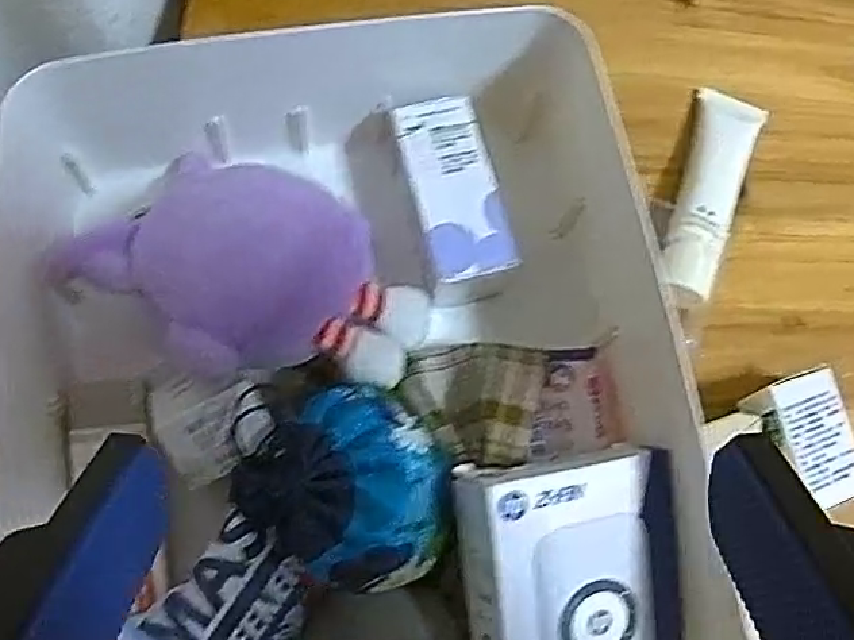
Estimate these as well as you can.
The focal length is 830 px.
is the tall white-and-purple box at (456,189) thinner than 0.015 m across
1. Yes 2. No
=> 2.
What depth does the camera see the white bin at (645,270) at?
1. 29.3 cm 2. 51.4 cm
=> 1.
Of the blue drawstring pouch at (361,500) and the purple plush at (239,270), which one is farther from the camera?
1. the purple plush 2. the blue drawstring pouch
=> 1.
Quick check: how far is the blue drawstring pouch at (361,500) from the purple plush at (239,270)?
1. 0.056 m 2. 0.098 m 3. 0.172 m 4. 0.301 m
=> 2.
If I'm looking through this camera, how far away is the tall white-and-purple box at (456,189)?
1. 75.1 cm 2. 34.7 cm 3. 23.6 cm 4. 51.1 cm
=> 2.
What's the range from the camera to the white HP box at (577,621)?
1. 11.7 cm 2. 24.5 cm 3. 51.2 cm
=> 2.
